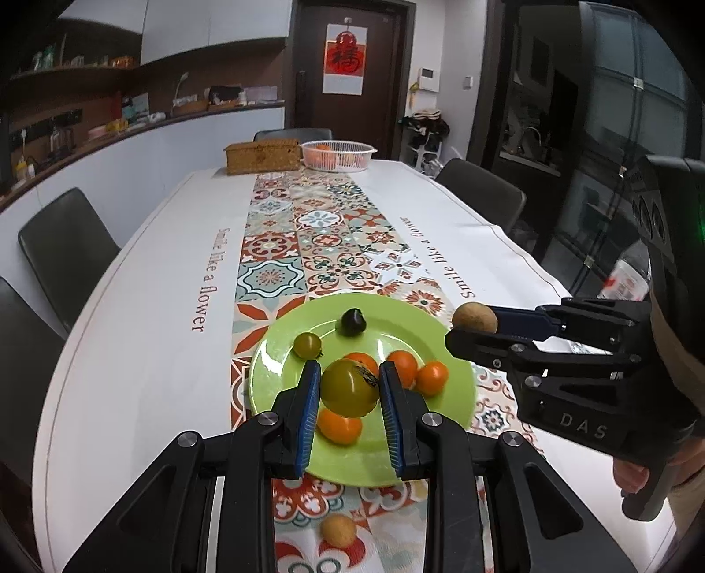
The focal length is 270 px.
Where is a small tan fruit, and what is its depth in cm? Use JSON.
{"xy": [338, 531], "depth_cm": 13.5}
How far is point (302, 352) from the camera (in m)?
0.257
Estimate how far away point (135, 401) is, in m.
0.206
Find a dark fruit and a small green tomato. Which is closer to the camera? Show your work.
Dark fruit: pixel (351, 322), depth ≈ 28.7 cm
Small green tomato: pixel (308, 344), depth ≈ 25.8 cm
Depths: 25.8 < 28.7
Answer: small green tomato
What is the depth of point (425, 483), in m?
0.183
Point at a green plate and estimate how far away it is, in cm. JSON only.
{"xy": [273, 366], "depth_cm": 24.7}
